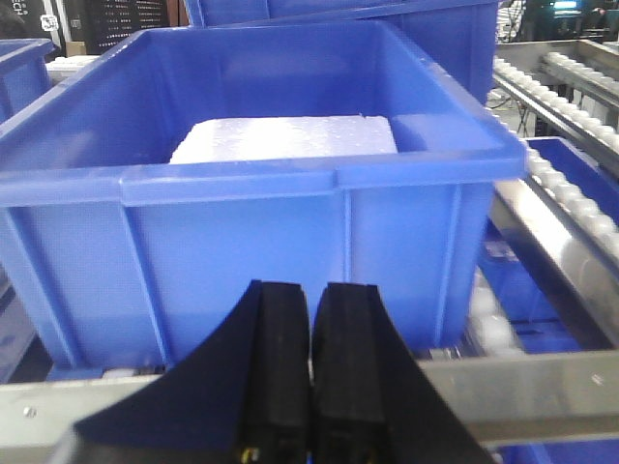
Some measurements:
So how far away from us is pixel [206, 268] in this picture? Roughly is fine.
13 inches.
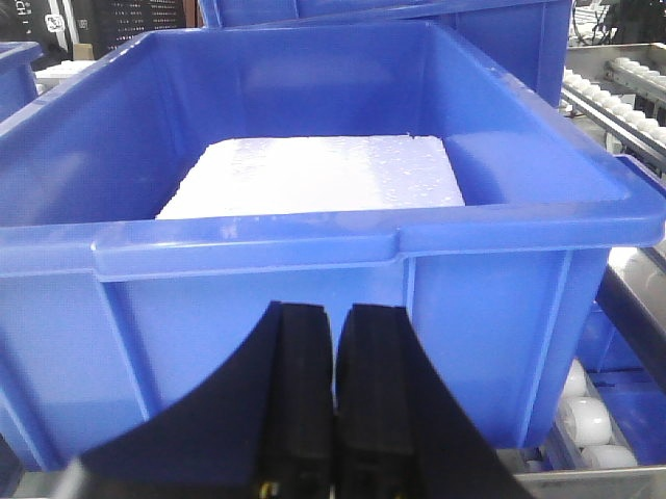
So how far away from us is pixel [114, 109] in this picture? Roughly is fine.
18 inches.
